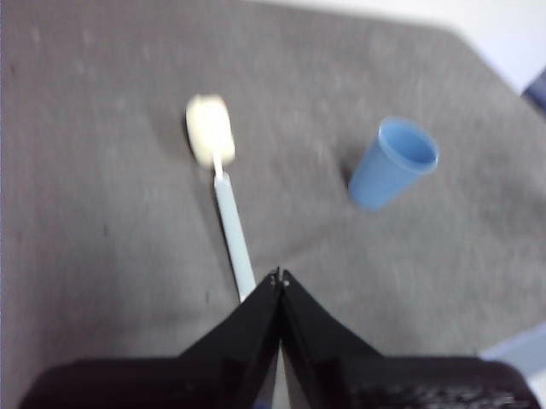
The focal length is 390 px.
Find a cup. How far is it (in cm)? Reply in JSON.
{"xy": [392, 164], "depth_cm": 45.8}
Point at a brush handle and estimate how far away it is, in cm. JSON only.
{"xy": [235, 235], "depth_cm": 41.9}
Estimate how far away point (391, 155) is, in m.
0.451
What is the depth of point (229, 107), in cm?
56.0
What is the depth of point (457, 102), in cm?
80.6
